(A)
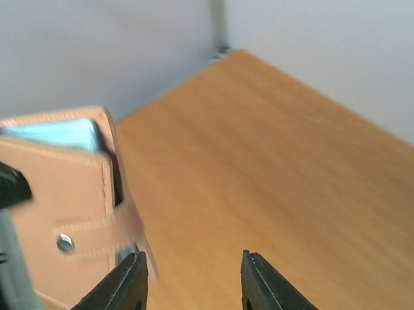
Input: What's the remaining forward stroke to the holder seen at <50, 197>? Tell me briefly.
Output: 5.2 centimetres along the approach axis.
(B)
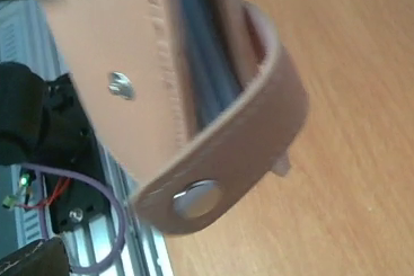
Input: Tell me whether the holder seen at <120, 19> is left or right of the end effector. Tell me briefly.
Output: Hmm, left.
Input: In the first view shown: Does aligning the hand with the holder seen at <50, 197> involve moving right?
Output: No.
